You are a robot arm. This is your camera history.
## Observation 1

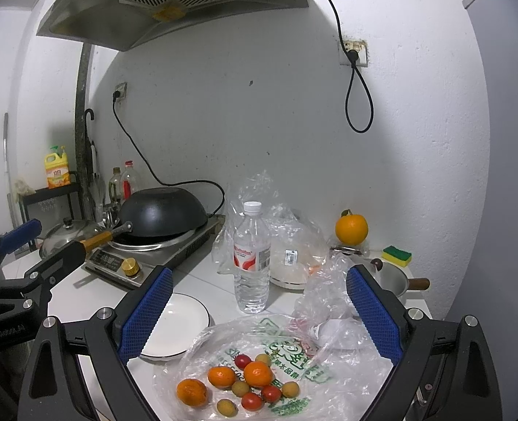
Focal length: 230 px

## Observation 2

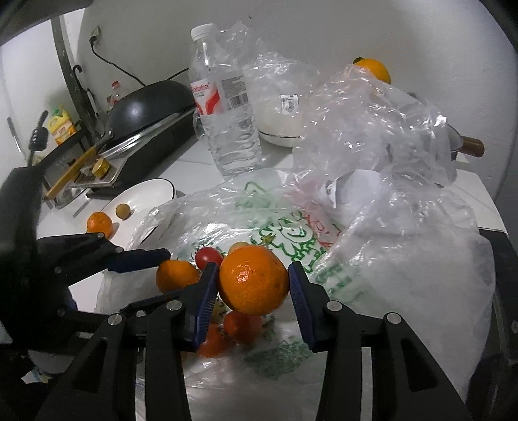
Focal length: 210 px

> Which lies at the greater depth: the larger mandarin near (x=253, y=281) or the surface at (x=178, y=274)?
the surface at (x=178, y=274)
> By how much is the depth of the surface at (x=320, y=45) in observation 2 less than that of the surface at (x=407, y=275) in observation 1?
5.9 inches
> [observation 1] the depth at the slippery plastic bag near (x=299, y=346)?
13.3 inches
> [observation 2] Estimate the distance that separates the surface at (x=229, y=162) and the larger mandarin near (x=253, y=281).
7.9 inches
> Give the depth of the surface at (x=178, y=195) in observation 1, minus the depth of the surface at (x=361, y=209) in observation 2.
19.5 inches
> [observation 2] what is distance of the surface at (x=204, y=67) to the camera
7.4 inches
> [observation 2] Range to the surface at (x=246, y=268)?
4.1 inches
